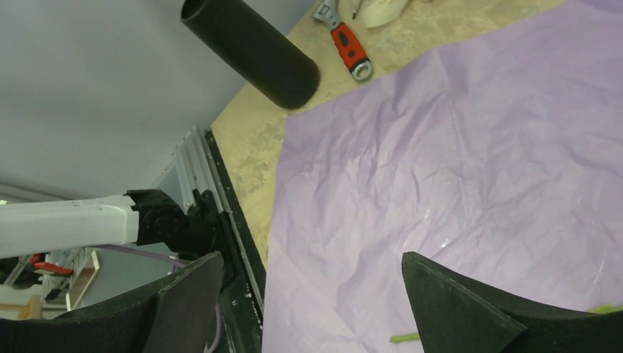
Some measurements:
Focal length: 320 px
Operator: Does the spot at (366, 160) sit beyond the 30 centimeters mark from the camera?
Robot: Yes.
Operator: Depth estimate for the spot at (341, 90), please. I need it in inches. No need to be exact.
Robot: 20 inches.
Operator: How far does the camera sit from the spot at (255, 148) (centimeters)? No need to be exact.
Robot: 59 centimeters.
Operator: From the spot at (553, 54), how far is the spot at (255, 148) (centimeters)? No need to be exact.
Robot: 45 centimeters.
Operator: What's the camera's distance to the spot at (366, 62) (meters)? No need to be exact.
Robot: 0.48 meters.
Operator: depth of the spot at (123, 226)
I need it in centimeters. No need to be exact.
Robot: 43 centimeters.
